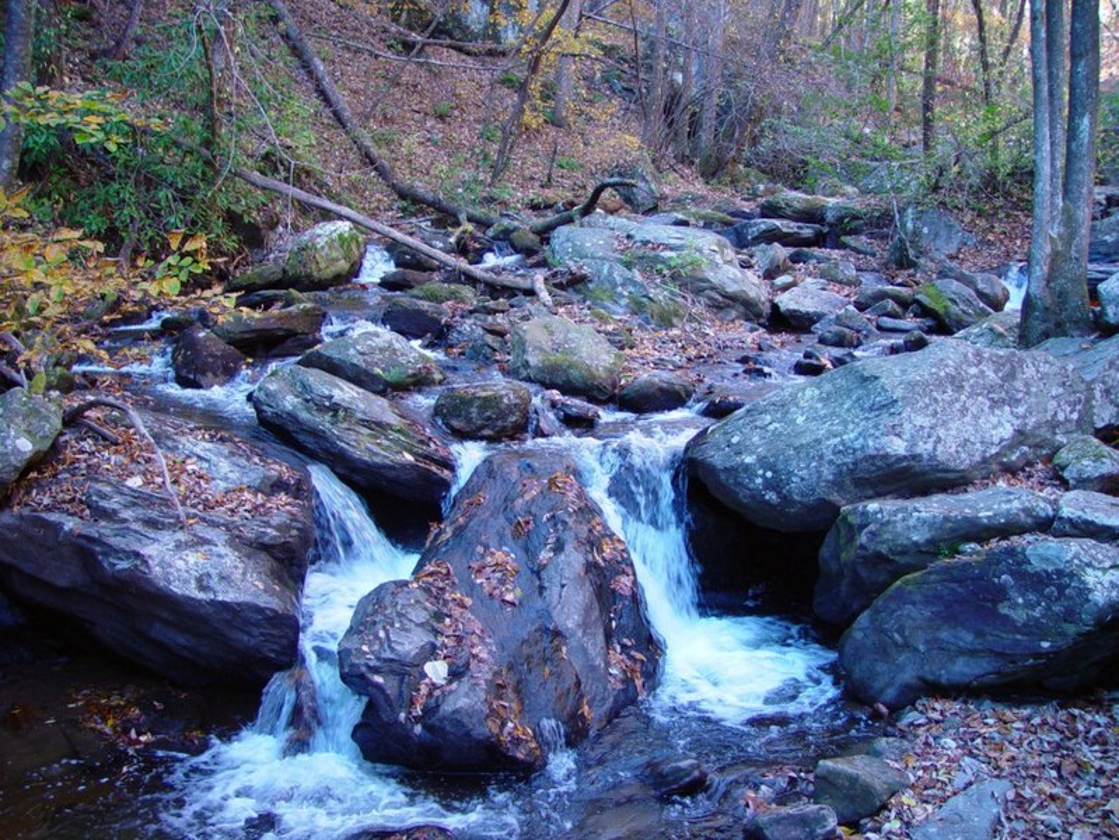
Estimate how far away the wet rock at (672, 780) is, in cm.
509.4
